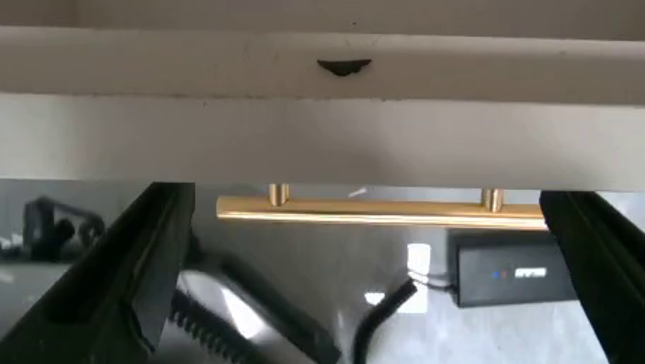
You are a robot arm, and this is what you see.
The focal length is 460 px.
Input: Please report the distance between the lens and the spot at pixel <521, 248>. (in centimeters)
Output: 68.1
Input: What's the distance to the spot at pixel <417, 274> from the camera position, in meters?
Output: 0.717
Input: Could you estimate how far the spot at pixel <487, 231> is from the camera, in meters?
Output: 0.687
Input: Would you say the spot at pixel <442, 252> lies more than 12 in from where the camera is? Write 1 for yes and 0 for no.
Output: 1
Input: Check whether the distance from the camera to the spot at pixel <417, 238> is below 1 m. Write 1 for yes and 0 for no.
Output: 1
